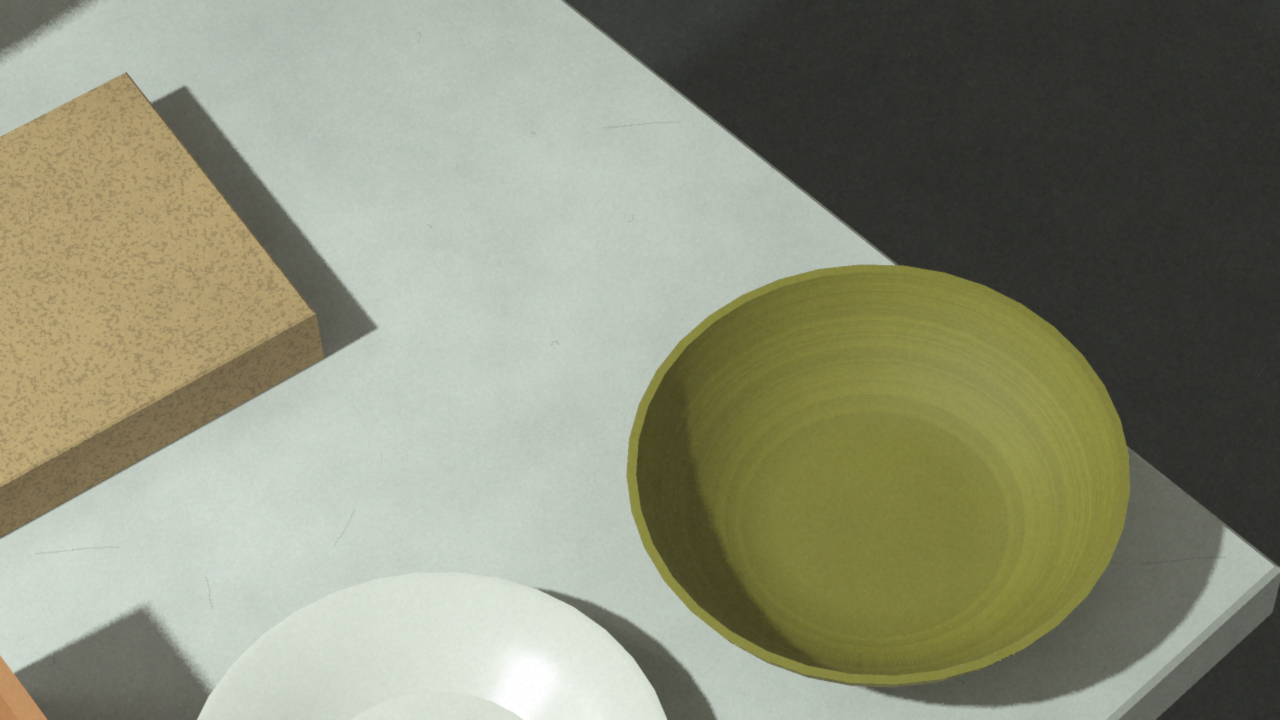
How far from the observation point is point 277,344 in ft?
3.561

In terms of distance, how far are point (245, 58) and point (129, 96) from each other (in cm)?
5.7

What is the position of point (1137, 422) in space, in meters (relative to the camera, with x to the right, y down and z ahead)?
(0.304, 0.038, 2.062)

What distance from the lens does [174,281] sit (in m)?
1.094

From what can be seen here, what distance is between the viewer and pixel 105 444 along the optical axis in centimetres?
106.8

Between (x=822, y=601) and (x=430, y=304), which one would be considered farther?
(x=430, y=304)

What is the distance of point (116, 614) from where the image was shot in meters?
1.053

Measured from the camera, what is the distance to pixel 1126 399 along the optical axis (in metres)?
2.072

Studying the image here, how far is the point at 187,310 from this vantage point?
1087mm

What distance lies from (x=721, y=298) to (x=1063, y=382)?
12.4cm

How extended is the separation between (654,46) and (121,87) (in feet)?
3.692

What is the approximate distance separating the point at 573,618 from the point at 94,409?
170 mm

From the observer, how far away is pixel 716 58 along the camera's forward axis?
88.13 inches

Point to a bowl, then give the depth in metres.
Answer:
[878, 475], 1.070 metres

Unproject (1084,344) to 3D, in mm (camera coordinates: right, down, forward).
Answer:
(276, -10, 2096)

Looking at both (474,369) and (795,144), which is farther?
(795,144)

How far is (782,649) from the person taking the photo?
101.8cm

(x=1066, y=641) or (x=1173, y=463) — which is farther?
(x=1173, y=463)
